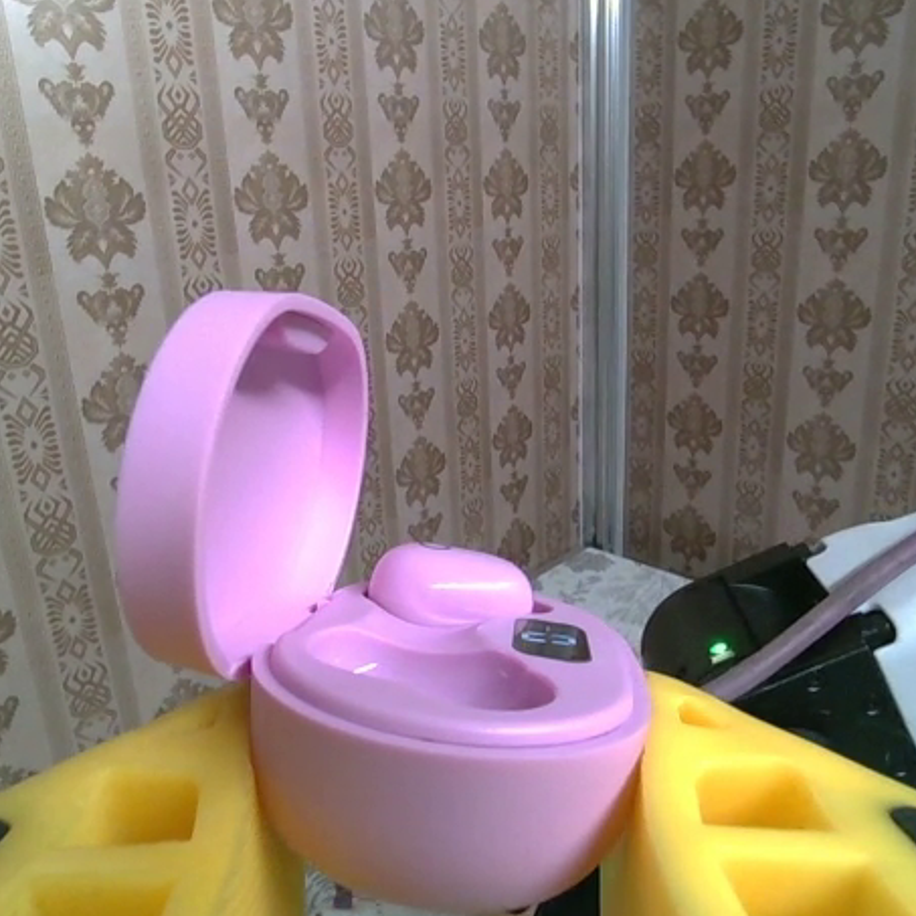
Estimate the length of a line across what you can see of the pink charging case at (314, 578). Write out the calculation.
True size ≈ 5.6 cm
Edge pixels: (145, 382), (575, 880)
Apparent size = √((575 − 145)² + (880 − 382)²) = 658 px
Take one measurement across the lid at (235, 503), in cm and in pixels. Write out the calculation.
True size ≈ 3.6 cm
Edge pixels: (210, 669), (268, 294)
Apparent size = √((268 − 210)² + (669 − 294)²) = 379 px
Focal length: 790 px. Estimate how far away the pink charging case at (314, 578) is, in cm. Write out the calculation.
Depth = focal length × true size ÷ apparent size = 790 × 5.6 ÷ 658 = 6.7 cm
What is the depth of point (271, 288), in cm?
64.3
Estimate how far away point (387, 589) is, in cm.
9.6
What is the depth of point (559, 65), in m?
0.83
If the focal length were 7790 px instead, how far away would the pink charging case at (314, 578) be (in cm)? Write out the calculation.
Depth = focal length × true size ÷ apparent size = 7790 × 5.6 ÷ 658 = 66.3 cm
